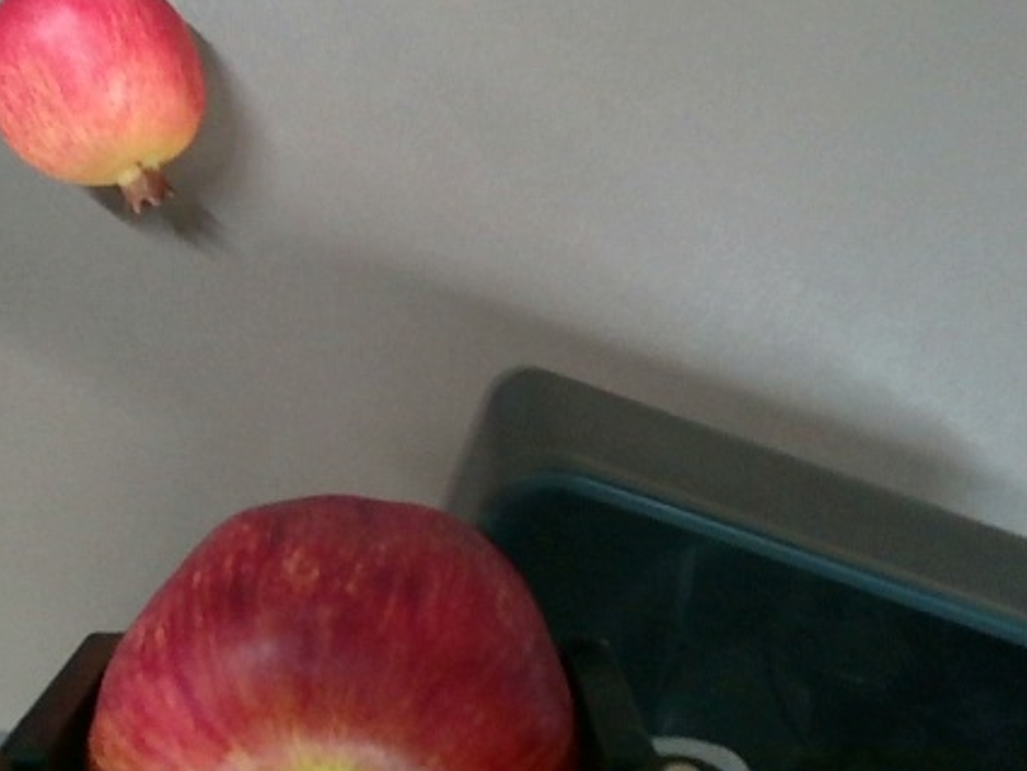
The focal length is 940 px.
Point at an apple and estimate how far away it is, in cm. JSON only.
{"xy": [334, 721], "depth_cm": 11.8}
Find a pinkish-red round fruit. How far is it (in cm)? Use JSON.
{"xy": [88, 56], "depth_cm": 30.5}
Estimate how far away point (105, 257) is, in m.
0.387
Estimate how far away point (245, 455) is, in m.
0.399
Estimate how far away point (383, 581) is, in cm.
12.8
